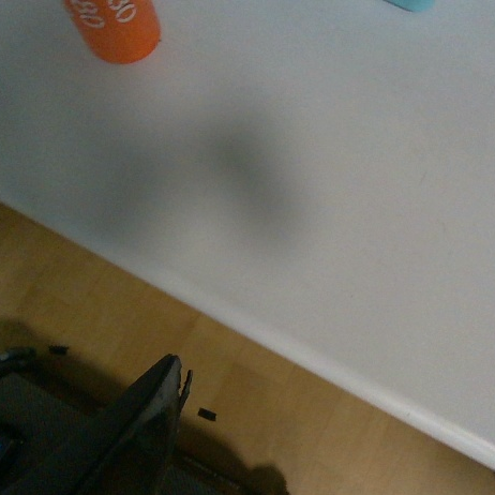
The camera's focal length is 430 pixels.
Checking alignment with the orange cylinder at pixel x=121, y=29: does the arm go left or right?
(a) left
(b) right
(a) left

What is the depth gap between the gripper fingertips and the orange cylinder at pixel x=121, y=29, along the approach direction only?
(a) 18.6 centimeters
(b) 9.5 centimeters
(a) 18.6 centimeters

